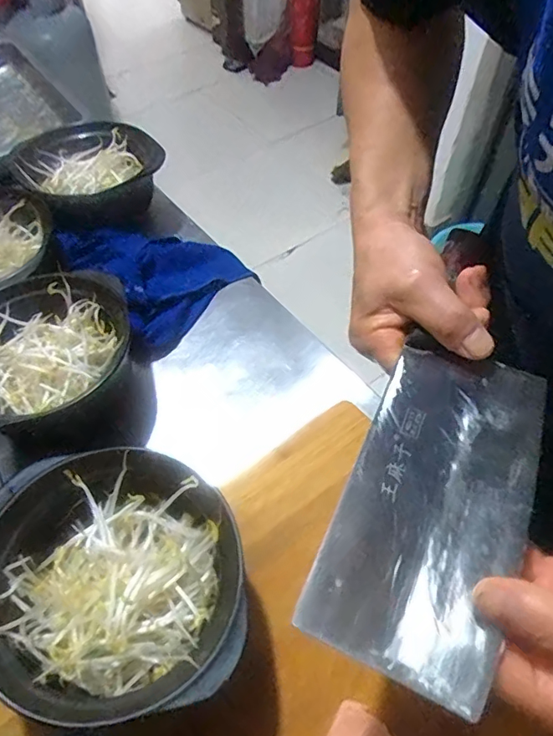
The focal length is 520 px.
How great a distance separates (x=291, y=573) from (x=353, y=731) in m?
0.11

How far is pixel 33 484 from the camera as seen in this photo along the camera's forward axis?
1.158ft

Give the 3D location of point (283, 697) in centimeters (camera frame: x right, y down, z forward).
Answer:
(0.5, 23.1, 35.6)

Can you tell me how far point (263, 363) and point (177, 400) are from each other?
105 mm

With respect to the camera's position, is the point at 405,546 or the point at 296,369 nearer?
the point at 405,546

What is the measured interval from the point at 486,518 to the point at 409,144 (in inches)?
10.69

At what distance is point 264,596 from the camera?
15.54 inches

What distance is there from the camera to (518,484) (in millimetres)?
292

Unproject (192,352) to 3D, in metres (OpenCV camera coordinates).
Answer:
(-0.091, -0.016, 0.559)

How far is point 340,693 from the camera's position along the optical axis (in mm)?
353

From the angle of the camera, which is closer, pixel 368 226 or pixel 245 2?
pixel 368 226

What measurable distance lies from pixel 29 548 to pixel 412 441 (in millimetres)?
274

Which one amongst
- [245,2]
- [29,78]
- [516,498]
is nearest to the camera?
[516,498]

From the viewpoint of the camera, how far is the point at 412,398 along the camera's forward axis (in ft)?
1.05

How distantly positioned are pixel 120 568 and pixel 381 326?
23.8cm

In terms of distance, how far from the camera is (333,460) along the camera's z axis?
1.502 ft

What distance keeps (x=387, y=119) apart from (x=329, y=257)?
141.3 centimetres

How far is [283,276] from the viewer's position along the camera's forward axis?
5.616 ft

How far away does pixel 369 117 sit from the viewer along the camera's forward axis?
404 millimetres

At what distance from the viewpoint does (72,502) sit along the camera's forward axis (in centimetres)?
37.7

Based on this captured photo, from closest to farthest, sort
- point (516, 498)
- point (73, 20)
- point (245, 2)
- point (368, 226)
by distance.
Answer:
point (516, 498), point (368, 226), point (73, 20), point (245, 2)

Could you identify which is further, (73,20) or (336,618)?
(73,20)

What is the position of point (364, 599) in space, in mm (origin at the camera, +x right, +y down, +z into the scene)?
(43, 114, 252)
